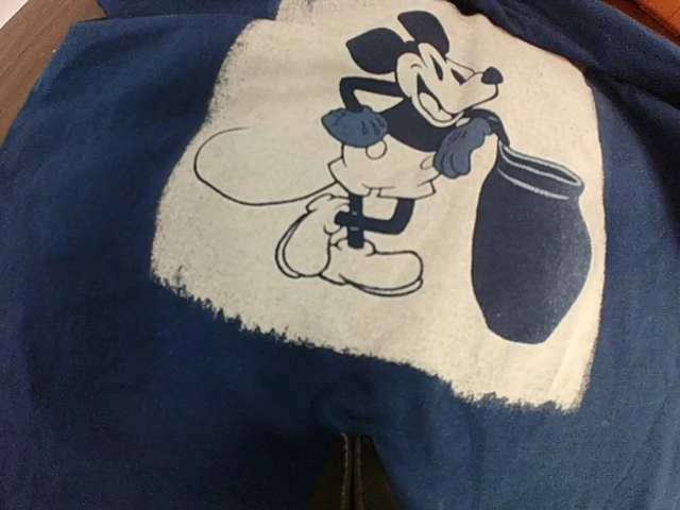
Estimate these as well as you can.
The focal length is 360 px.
**Question:** Say the depth of the surface at 67,290. (in cm)
**Answer:** 10.6 centimetres

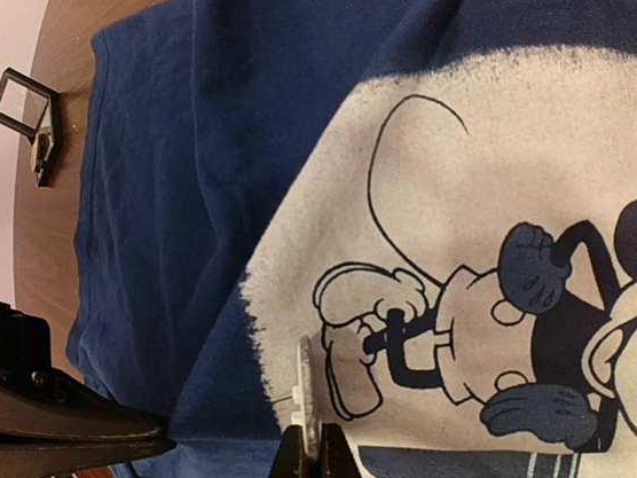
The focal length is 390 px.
**Question:** Say the depth of the surface at 33,240. (in cm)
**Answer:** 37.8 centimetres

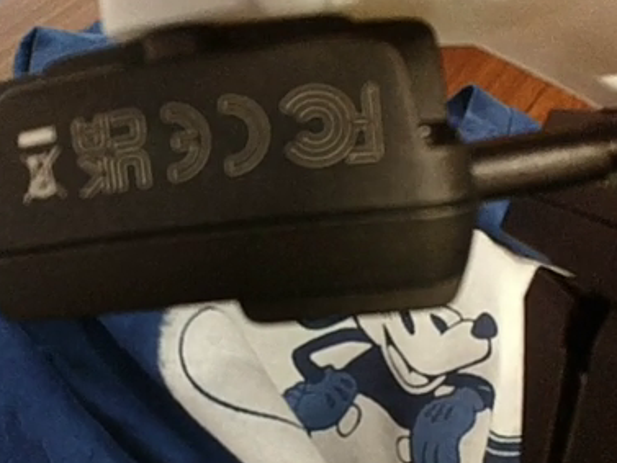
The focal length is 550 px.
**Question:** Say the depth of the surface at 143,362. (in cm)
**Answer:** 14.8 centimetres

